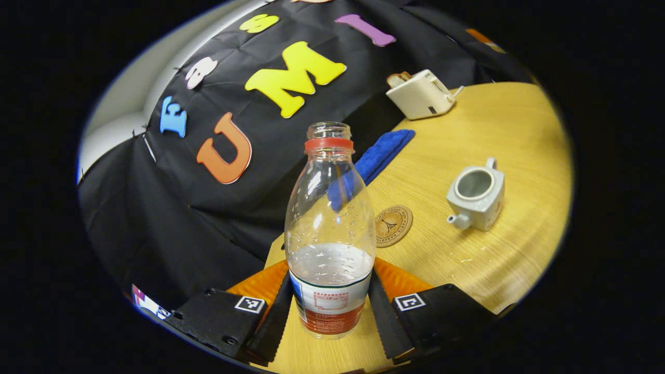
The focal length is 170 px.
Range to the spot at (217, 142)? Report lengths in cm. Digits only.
55.6
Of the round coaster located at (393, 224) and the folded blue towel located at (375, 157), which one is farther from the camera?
folded blue towel
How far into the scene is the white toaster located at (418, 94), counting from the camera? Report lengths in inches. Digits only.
14.4
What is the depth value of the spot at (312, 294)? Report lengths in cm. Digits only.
8.2
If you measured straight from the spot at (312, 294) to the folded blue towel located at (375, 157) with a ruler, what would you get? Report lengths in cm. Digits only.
47.0
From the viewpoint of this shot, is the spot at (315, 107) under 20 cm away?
No.
